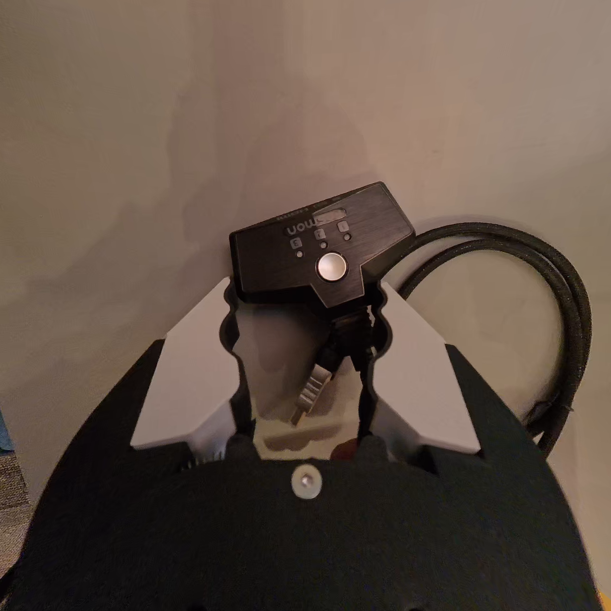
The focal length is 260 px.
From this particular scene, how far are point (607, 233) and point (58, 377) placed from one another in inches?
13.99

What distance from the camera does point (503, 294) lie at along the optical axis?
0.552 ft

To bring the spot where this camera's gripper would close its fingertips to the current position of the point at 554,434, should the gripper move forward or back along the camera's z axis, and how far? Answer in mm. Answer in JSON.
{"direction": "forward", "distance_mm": 21}

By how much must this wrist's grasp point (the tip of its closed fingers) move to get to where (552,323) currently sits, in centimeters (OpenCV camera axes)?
(16.7, 2.7, 2.1)

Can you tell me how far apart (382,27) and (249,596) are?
232 mm

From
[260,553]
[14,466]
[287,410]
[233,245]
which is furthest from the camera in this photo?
[14,466]

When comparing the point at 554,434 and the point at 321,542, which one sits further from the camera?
the point at 554,434

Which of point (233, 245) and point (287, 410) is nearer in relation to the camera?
point (233, 245)

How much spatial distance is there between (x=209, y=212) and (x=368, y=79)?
119 millimetres

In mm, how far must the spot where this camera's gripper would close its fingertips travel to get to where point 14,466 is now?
1282

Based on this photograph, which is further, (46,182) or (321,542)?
(46,182)

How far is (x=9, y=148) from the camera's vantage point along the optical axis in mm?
134

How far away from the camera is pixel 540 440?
179mm

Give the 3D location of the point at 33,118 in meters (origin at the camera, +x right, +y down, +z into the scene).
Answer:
(-0.142, -0.098, 0.134)

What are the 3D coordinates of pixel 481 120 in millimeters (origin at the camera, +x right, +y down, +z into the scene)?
(107, -112, 155)

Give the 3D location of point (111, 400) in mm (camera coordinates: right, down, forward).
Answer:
(-52, 25, 68)

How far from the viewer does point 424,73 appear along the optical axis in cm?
15.0

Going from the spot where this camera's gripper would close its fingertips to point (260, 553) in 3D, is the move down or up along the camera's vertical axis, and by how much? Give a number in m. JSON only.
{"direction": "down", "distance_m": 0.054}

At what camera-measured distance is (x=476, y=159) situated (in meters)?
0.157

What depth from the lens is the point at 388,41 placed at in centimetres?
14.6

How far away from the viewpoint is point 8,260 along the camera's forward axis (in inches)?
5.48

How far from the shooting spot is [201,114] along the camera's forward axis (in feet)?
0.463

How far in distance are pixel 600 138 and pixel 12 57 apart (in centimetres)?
33.8

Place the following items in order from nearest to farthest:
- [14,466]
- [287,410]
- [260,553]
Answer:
[260,553]
[287,410]
[14,466]

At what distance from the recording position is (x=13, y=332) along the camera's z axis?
0.469 ft

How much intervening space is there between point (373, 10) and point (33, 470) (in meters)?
0.329

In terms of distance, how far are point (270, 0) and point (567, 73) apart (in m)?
0.181
